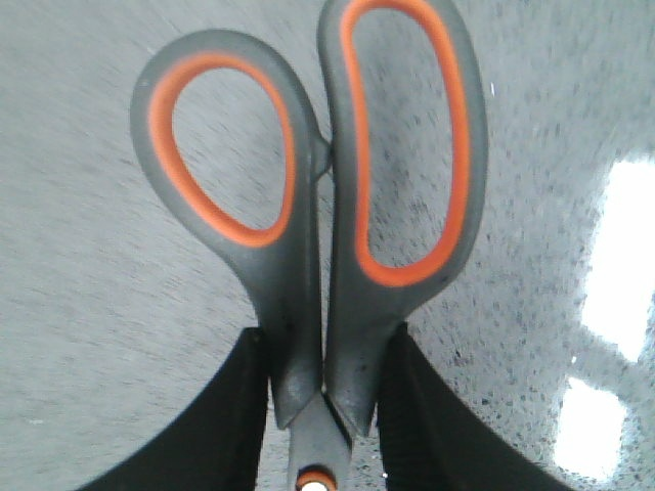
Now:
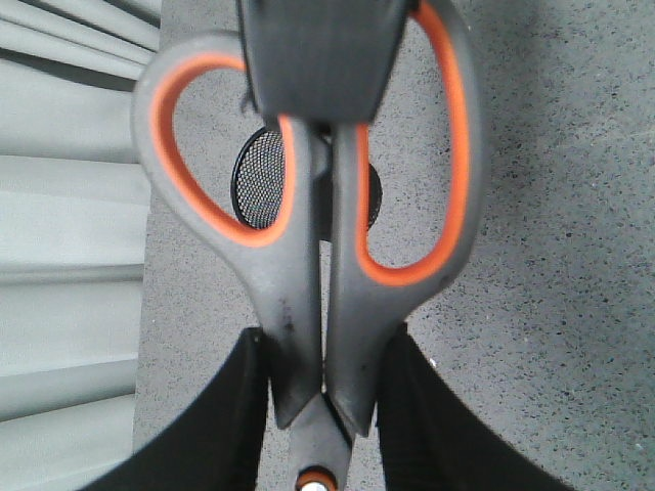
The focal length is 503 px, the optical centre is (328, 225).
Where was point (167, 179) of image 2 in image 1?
moved
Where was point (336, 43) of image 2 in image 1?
moved
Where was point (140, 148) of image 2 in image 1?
moved
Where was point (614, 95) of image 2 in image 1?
out of view
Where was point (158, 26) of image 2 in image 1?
out of view
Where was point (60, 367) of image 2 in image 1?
out of view
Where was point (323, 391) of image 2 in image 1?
moved
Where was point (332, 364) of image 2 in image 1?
moved
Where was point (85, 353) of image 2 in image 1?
out of view
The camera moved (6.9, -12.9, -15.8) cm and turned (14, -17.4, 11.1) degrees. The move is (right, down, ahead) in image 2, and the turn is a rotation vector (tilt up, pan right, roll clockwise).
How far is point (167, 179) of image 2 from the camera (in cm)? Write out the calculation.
Match in image 1: it moved, so can't triangulate
Estimated depth ≈ 10.7 cm
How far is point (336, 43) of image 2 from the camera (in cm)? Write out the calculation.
Match in image 1: it moved, so can't triangulate
Estimated depth ≈ 8.9 cm
